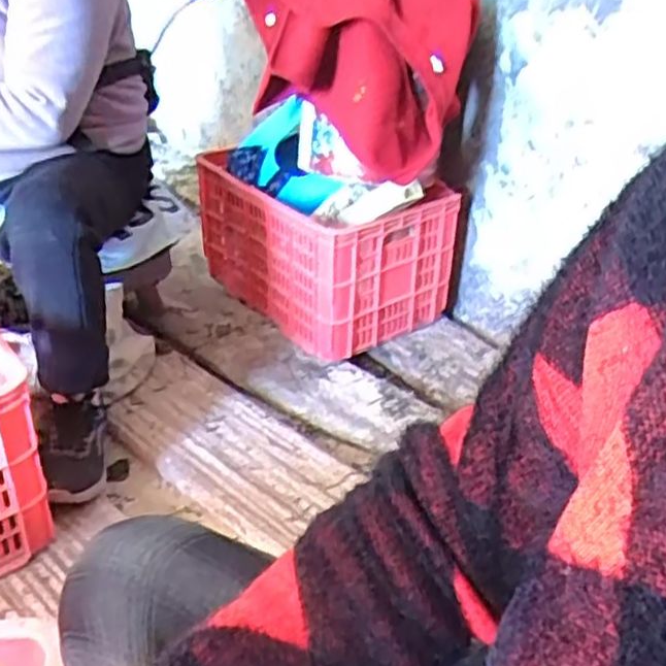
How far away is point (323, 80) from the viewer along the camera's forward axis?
4.529 ft

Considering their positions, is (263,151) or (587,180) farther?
(263,151)

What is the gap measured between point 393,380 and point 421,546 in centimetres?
110.6

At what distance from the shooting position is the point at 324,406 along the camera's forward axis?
141.3cm

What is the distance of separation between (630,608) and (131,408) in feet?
4.048

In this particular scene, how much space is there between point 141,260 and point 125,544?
96.4 cm

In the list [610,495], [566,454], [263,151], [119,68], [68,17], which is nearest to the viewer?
[610,495]

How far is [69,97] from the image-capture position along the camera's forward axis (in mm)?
1091

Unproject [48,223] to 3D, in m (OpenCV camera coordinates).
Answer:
(-0.387, -0.149, 1.027)

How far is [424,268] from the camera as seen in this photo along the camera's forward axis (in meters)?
1.580

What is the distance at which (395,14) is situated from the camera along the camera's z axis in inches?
50.19

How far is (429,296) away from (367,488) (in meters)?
1.221

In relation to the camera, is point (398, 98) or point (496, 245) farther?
point (496, 245)

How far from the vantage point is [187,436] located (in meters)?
1.316

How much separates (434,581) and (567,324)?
185 mm

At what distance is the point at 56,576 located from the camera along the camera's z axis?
1048mm

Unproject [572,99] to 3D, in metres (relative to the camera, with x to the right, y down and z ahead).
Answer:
(0.437, -0.426, 1.375)

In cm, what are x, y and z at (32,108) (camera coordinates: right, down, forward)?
(-43.8, -32.6, 110.0)

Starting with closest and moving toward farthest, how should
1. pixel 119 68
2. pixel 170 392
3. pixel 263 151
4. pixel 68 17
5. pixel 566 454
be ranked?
pixel 566 454
pixel 68 17
pixel 119 68
pixel 170 392
pixel 263 151

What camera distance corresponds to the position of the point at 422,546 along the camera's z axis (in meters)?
0.401

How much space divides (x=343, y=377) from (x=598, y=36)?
2.510 feet

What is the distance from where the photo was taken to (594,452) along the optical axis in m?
0.268

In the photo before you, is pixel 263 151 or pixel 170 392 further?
pixel 263 151
